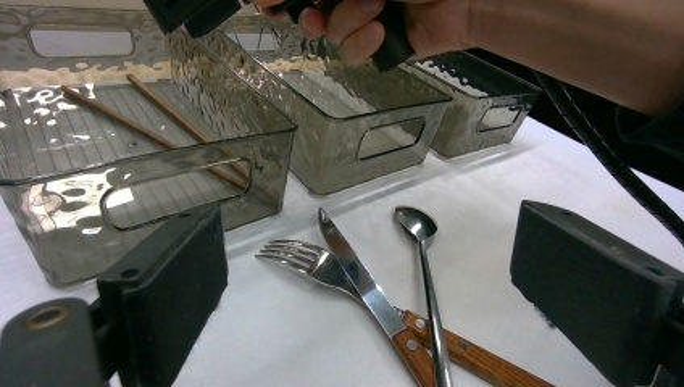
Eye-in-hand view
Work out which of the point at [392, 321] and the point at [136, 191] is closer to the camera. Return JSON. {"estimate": "point at [392, 321]"}
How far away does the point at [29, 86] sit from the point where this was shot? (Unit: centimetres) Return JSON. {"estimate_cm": 33.4}
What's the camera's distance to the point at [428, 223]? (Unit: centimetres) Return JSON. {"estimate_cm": 29.7}
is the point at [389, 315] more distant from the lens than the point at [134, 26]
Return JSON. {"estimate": false}
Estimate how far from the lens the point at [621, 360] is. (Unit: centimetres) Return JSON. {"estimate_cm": 6.4}
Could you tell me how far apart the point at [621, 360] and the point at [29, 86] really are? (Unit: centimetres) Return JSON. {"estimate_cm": 46.4}
